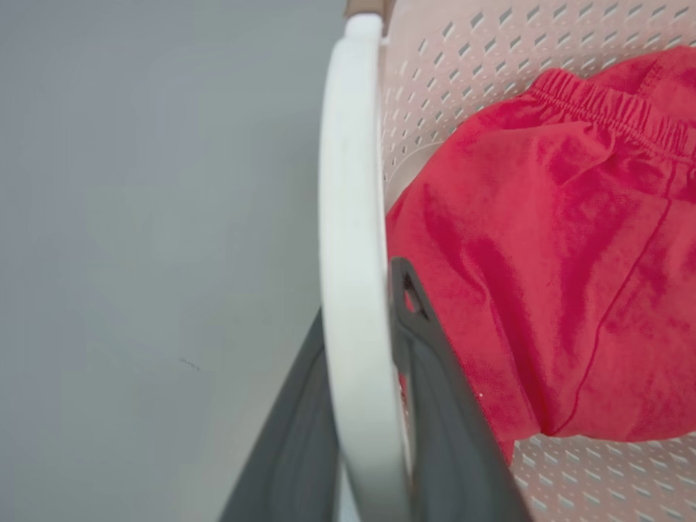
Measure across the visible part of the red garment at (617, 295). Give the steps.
Physical size ≈ 15.7 cm
Opposite edges: (589, 80), (636, 440)
Size in the image = √((636 − 589)² + (440 − 80)²) = 363 px
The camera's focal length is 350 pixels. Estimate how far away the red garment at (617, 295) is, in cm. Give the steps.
Distance = focal length × physical size ÷ size in the image = 350 × 15.7 ÷ 363 = 15.1 cm
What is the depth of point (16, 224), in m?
0.20
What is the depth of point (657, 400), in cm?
14.6
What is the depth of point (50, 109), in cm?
20.5
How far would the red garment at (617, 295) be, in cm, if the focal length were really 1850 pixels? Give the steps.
Distance = focal length × physical size ÷ size in the image = 1850 × 15.7 ÷ 363 = 80.0 cm
